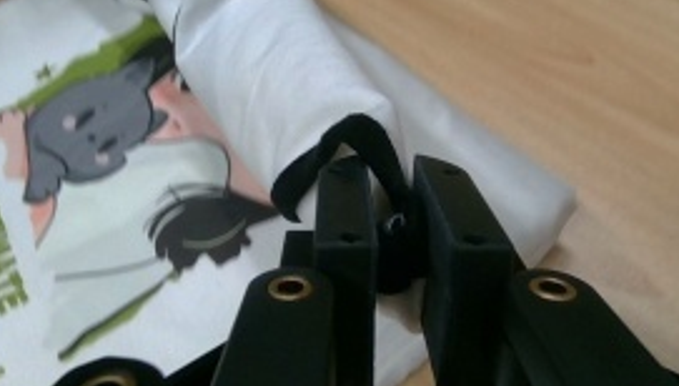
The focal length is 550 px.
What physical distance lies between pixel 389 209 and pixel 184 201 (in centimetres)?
12.7

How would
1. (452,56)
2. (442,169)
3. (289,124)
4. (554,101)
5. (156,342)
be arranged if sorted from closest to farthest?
1. (442,169)
2. (289,124)
3. (156,342)
4. (554,101)
5. (452,56)

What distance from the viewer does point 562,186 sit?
175 millimetres

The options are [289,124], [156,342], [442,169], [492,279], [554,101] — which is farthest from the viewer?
[554,101]

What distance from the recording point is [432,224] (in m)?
0.09

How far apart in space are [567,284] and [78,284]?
18.0 centimetres

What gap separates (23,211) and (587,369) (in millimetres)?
233

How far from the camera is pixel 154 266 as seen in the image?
0.641ft

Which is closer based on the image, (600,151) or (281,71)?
(281,71)

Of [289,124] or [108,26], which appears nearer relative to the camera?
[289,124]

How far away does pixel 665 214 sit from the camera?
0.547 ft

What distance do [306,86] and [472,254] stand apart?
0.205 feet

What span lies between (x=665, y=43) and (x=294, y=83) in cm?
15.6

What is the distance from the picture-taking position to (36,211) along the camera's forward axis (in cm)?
22.6

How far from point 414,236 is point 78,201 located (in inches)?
7.01

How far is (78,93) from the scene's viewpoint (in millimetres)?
262

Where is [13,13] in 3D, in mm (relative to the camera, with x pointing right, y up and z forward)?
(-194, 107, 317)

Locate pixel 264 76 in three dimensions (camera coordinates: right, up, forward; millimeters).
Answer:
(-19, 29, 136)

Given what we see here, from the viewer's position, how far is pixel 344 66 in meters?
0.12

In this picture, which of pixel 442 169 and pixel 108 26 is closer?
pixel 442 169

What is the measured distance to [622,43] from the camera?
20.6 cm

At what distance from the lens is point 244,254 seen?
0.18 metres

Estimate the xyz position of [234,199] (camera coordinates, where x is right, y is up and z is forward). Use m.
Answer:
(-0.038, -0.002, 0.200)
